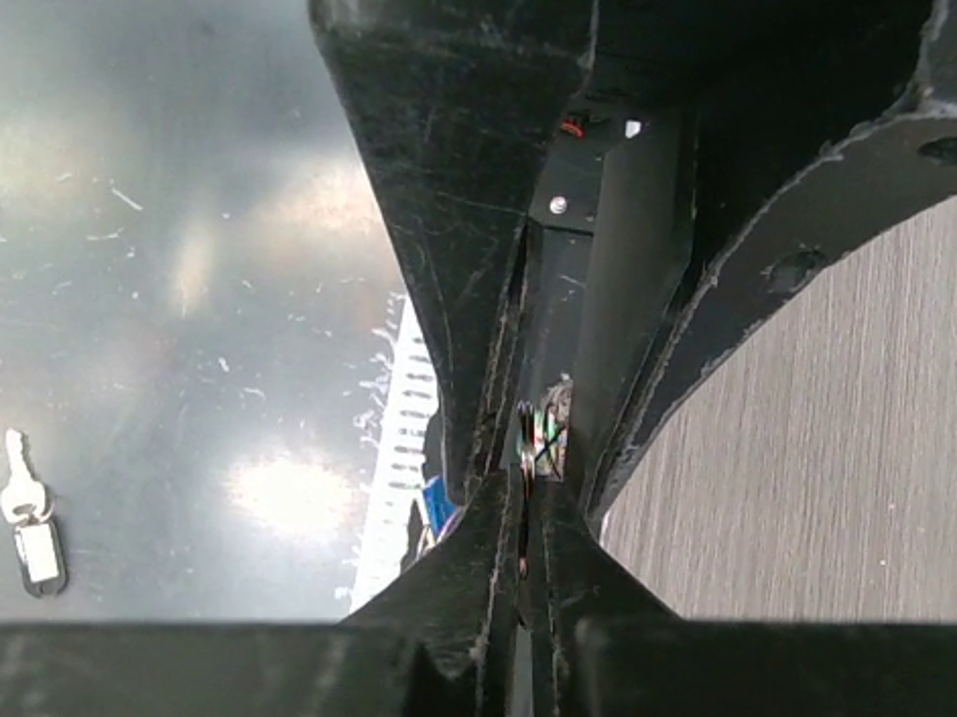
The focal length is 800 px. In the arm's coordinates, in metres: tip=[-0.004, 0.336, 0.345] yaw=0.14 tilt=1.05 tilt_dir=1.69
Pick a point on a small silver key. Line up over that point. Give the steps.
Small silver key: pixel (37, 539)
Where the gripper would land: (509, 522)
Error right in the picture ≈ -0.270 m
Error up in the picture ≈ -0.014 m
Picture right, in the arm's axes = (cos(yaw), sin(yaw)) = (cos(0.14), sin(0.14)) = (0.990, 0.140)
Picture up, in the arm's axes = (-sin(yaw), cos(yaw)) = (-0.140, 0.990)
Move = error right × picture right + error up × picture up = -0.270 × (0.990, 0.140) + (-0.014) × (-0.140, 0.990) = (-0.265, -0.052) m
Target = tip + move = (-0.004, 0.336) + (-0.265, -0.052) = (-0.269, 0.284) m
Length of the move = √((-0.265)² + (-0.052)²) = 0.270 m
Lined up before moving (within 0.02 m)? 0.270 ≥ 0.02, so no
